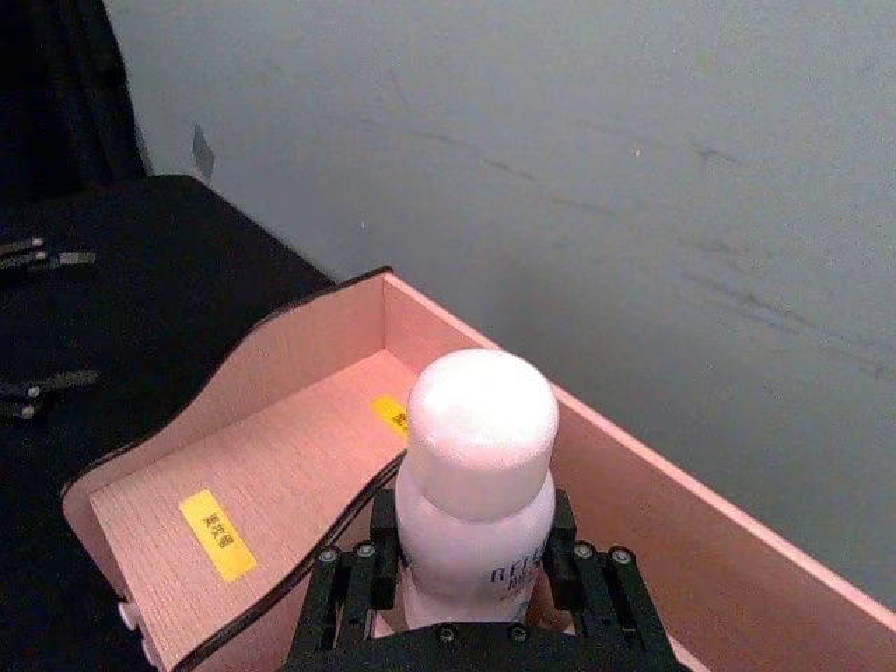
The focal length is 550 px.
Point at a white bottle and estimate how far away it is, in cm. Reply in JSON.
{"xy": [473, 489], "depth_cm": 11.8}
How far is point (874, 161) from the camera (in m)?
0.205
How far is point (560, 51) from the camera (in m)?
0.279
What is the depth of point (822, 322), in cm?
24.1
